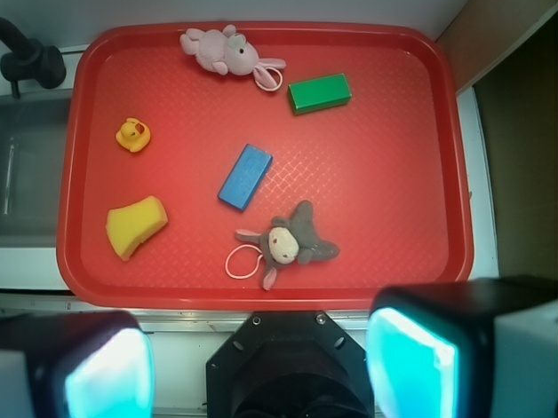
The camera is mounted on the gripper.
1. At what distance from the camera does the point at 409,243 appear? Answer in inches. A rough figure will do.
11 inches
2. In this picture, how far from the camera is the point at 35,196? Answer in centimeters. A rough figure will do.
30 centimeters
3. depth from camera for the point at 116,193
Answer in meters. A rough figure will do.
0.28 meters
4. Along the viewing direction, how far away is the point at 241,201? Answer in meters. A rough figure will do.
0.28 meters
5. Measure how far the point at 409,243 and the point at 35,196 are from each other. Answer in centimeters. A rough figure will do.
40 centimeters
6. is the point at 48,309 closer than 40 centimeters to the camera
yes
